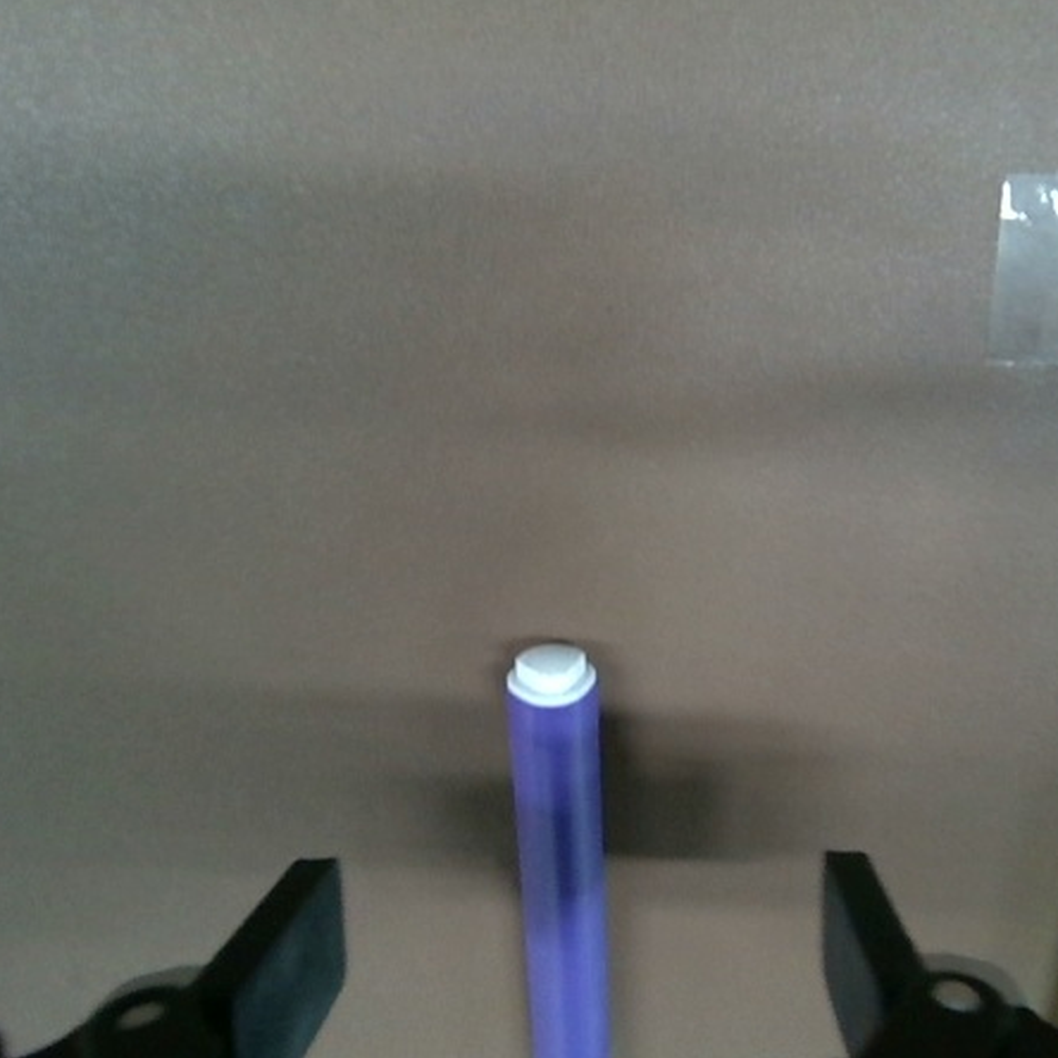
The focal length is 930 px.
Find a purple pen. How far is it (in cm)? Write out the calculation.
Pixel: (554, 696)
Opposite edges: (521, 871), (602, 868)
Size in pixels = √((602 − 521)² + (871 − 868)²) = 81 px
Actual size ≈ 1.5 cm
Depth = focal length × actual size ÷ size in pixels = 930 × 1.5 ÷ 81 = 17.2 cm
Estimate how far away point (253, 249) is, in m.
0.142
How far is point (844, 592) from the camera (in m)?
0.165
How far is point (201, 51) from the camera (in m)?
0.134
